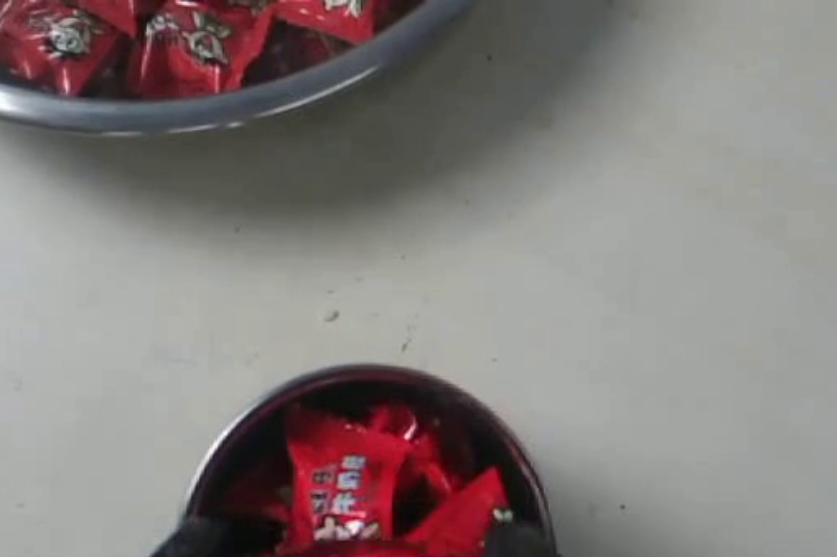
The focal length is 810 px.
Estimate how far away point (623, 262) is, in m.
0.227
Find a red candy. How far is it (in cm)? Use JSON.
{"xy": [195, 50], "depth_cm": 20.6}
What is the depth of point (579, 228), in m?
0.228
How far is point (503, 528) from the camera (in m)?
0.113
